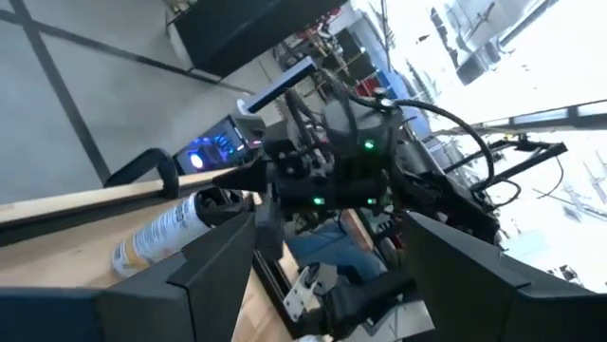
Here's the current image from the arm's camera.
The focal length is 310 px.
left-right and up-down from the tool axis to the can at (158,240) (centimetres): left by 18.8; down by 14.7
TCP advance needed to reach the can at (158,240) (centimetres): 22.2
